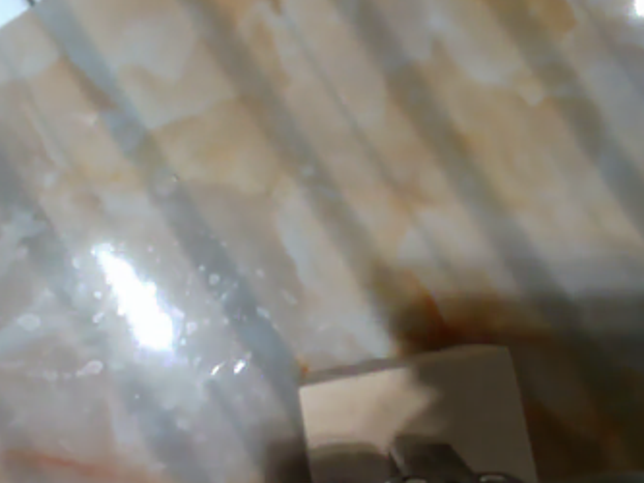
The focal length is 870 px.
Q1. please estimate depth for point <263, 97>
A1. Approx. 30.6 centimeters.

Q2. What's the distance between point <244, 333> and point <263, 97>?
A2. Approx. 8.2 centimeters.

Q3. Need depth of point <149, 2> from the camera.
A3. Approx. 30.6 centimeters.

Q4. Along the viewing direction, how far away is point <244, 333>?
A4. Approx. 29.8 centimeters.

